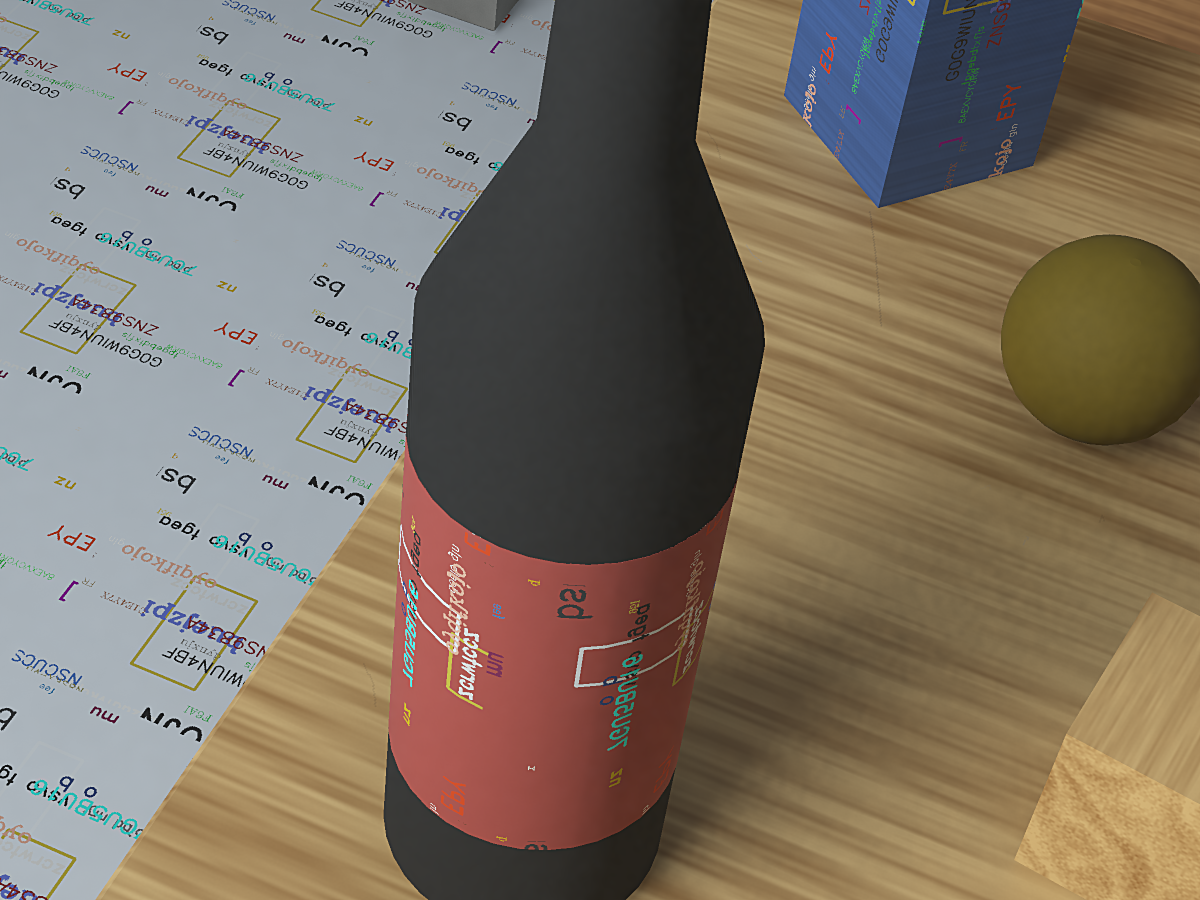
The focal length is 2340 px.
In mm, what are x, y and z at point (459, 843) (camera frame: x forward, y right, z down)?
(589, -35, 99)

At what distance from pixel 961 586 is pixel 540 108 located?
300 millimetres

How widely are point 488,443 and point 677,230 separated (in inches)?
2.39

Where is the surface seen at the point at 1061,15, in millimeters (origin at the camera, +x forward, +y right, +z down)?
(799, 157, -148)

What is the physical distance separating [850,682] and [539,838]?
0.137 m

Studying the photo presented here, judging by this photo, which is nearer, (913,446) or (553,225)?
(553,225)

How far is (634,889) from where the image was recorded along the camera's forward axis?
2.046ft

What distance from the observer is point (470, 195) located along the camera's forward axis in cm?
177.2

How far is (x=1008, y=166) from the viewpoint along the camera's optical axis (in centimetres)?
84.5

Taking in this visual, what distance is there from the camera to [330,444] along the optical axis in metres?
1.583

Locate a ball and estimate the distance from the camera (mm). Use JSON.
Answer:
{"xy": [1105, 340], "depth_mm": 711}

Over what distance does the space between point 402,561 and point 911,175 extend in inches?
13.38

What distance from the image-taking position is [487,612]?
0.521 m

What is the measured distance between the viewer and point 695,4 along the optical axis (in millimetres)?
431

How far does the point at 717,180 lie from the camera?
830mm

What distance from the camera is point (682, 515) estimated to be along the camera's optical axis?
503mm

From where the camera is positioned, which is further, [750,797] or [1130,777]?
[750,797]

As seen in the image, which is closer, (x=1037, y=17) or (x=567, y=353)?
(x=567, y=353)
